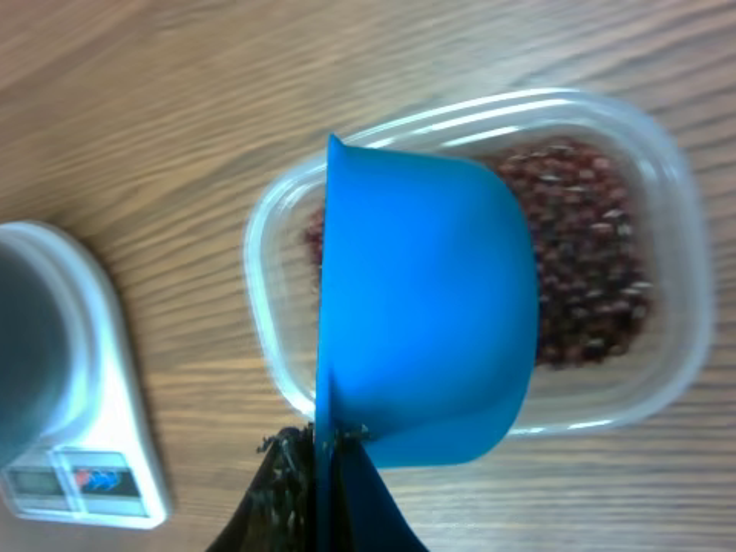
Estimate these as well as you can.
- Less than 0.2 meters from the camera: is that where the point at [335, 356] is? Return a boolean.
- True
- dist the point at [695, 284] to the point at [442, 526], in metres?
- About 0.191 meters
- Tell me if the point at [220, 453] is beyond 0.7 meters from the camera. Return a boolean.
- False
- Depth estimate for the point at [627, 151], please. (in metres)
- About 0.165 meters
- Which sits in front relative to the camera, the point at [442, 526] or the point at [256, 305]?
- The point at [256, 305]
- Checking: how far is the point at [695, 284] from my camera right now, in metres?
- About 0.158 meters
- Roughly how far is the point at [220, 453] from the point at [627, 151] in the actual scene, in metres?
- About 0.284 meters
